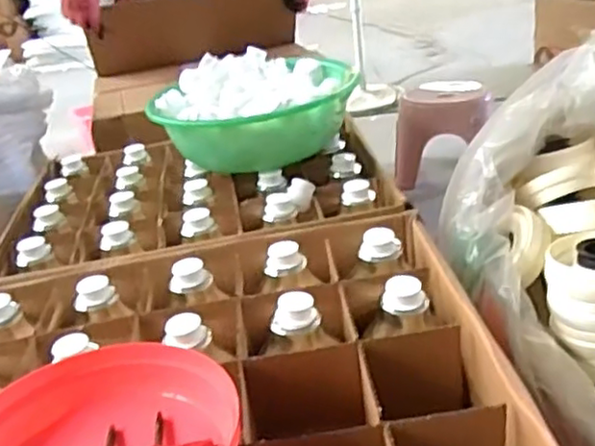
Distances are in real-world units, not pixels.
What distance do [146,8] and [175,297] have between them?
1359 mm

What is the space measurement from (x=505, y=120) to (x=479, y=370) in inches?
19.52

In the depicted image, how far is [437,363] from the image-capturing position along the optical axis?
721mm

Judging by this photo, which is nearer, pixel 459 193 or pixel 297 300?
pixel 297 300

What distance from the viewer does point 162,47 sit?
6.640ft

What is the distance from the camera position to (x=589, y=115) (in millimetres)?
1048

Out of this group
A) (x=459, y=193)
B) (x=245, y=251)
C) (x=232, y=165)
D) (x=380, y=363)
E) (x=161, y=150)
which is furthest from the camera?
(x=161, y=150)

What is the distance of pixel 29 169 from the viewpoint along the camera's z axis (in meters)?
1.547

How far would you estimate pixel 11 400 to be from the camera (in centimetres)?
57.8

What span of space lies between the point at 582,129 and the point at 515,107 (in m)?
0.114

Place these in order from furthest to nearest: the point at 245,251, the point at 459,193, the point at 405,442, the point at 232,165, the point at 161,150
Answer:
the point at 161,150 > the point at 232,165 > the point at 459,193 > the point at 245,251 > the point at 405,442

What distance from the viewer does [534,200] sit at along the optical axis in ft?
3.326

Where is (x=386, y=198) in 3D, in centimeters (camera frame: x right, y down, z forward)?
(13.9, -3.7, 103.7)

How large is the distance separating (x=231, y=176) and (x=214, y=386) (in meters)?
0.613

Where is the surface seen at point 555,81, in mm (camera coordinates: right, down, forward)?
(416, -228, 1079)

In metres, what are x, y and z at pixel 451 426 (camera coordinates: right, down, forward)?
(0.136, 0.180, 0.582)

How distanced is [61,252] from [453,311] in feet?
1.926

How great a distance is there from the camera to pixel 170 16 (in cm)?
200.0

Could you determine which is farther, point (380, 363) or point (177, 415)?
point (380, 363)

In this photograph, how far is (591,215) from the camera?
3.182 ft

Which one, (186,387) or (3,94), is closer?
(186,387)

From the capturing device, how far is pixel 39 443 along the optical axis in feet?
1.869

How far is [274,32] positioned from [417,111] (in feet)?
1.738
